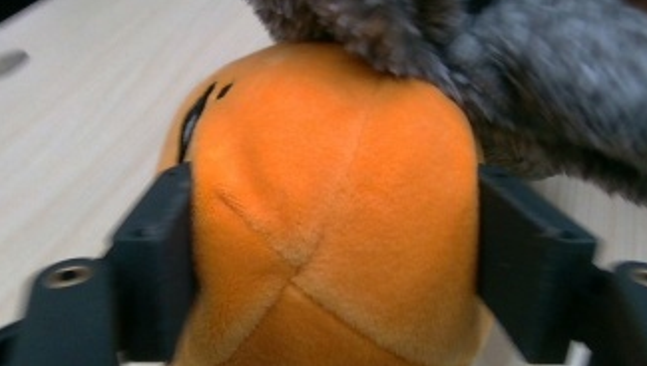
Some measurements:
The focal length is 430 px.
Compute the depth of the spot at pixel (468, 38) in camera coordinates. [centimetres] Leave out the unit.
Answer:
11.2
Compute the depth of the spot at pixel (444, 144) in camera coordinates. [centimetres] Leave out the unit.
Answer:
8.7
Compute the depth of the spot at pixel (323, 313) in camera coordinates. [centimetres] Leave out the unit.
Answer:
7.5
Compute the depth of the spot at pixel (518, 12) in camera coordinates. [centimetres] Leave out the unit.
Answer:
10.9
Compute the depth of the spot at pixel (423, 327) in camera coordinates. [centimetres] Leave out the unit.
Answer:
8.0
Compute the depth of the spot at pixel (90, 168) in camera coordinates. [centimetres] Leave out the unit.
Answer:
26.8
